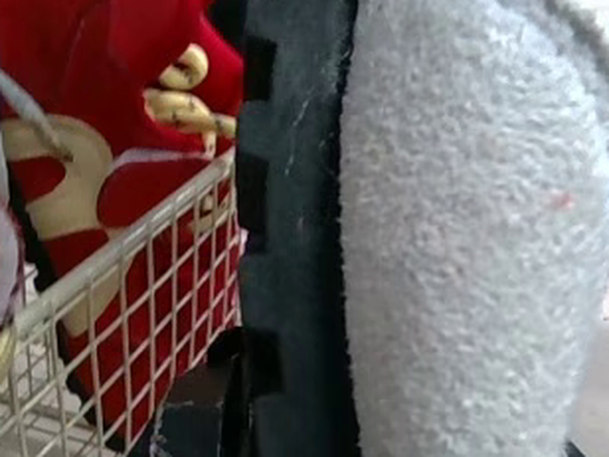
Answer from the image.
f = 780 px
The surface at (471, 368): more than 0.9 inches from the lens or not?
Yep.
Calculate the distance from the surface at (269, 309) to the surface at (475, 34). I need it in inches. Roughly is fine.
1
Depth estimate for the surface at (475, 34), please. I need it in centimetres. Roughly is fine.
5
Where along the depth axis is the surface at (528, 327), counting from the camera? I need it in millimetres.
53
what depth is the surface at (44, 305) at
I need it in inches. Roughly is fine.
5
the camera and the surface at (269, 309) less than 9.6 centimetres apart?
Yep.
